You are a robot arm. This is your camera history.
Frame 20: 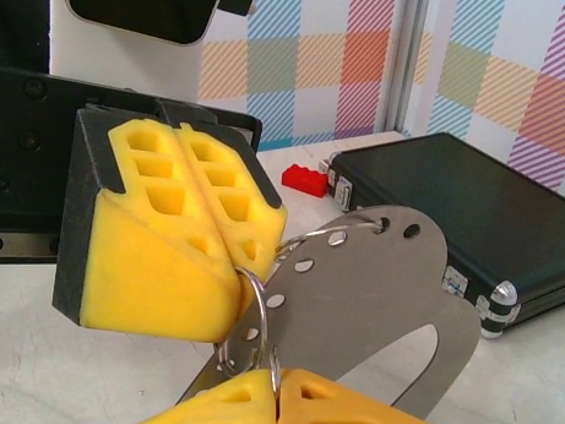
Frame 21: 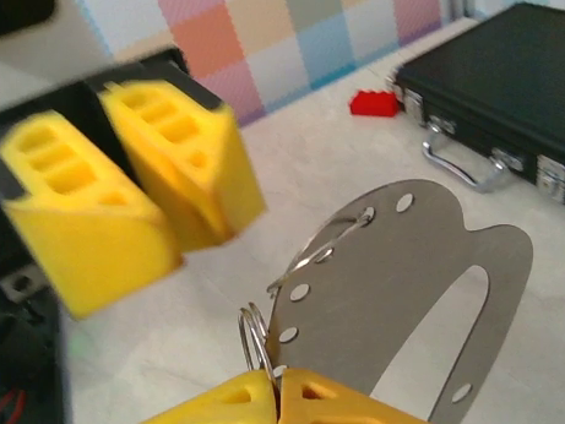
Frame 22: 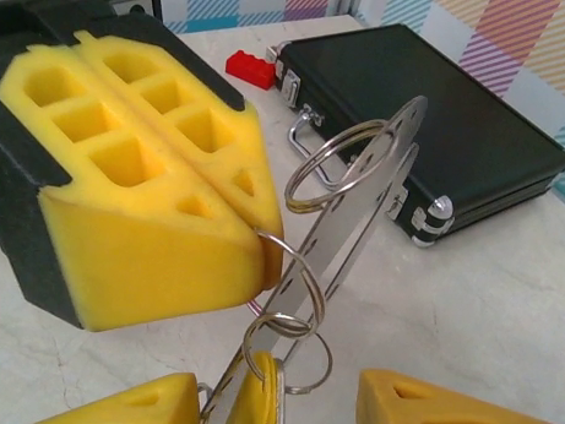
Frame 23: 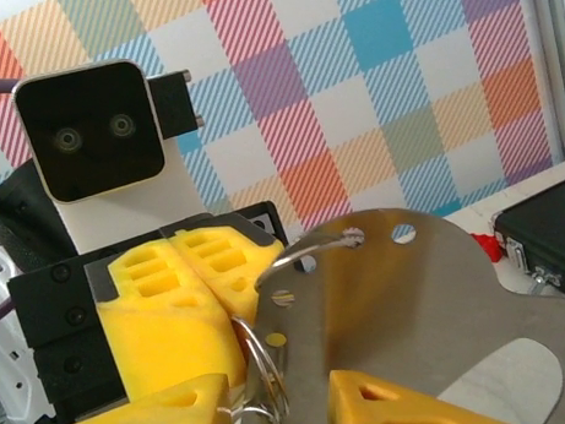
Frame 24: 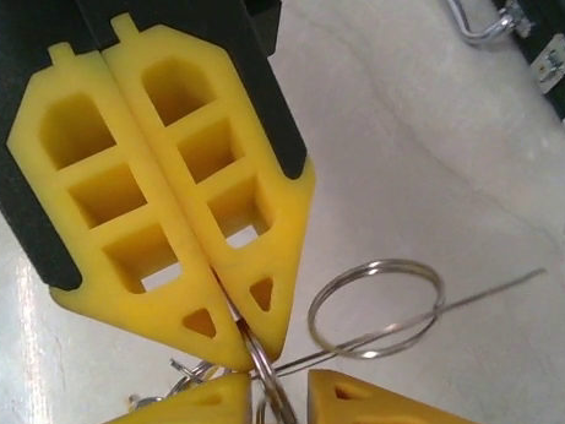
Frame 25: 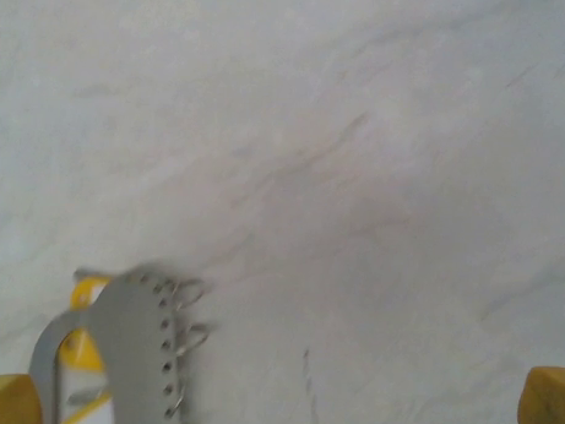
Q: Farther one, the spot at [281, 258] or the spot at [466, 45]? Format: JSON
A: {"answer": "spot at [466, 45]"}
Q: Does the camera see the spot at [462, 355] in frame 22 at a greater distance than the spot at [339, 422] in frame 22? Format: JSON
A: {"answer": true}
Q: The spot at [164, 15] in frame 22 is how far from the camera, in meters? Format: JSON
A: {"answer_m": 0.715}
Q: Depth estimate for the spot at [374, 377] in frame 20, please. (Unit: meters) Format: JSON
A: {"answer_m": 0.417}
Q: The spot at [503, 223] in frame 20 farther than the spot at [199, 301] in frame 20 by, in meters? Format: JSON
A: {"answer_m": 0.409}
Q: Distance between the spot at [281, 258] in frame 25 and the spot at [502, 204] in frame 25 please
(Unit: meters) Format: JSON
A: {"answer_m": 0.116}
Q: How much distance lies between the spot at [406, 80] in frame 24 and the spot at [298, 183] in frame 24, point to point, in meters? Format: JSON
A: {"answer_m": 0.332}
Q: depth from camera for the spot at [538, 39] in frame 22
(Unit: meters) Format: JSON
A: {"answer_m": 0.587}
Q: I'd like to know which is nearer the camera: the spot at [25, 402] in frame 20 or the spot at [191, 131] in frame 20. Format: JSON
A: {"answer": "spot at [191, 131] in frame 20"}
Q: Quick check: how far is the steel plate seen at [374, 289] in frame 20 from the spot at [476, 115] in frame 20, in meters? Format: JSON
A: {"answer_m": 0.714}
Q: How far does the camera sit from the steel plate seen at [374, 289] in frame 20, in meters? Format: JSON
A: {"answer_m": 0.115}
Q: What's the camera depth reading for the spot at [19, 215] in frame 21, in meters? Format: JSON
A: {"answer_m": 0.104}
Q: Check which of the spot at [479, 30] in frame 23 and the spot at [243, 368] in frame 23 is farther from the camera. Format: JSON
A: {"answer": "spot at [479, 30] in frame 23"}
